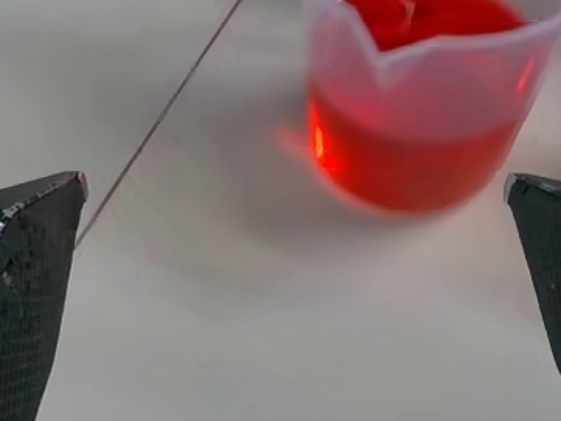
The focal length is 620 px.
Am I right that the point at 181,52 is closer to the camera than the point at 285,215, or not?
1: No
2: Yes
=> 1: No
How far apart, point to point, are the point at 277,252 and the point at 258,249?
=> 0.8 centimetres
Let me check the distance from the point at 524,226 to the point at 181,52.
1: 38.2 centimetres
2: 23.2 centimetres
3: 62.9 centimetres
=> 2: 23.2 centimetres
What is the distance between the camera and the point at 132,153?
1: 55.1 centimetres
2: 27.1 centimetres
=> 2: 27.1 centimetres
